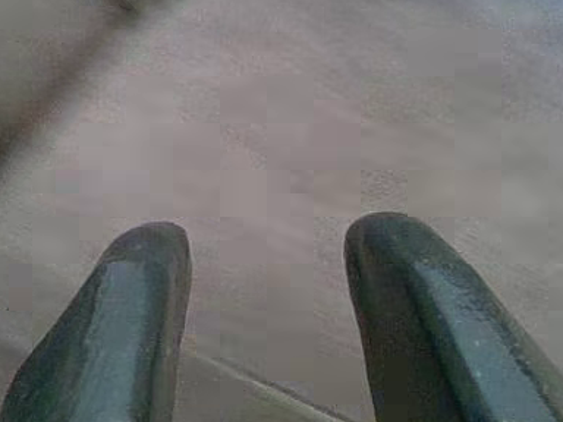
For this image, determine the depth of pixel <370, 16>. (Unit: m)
0.348 m
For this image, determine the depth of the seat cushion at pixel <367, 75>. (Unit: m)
0.300 m
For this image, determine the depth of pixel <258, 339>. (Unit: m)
0.215 m
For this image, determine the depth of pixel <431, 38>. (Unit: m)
0.335 m
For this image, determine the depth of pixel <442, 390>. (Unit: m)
0.064 m
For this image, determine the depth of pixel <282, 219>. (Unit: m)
0.235 m
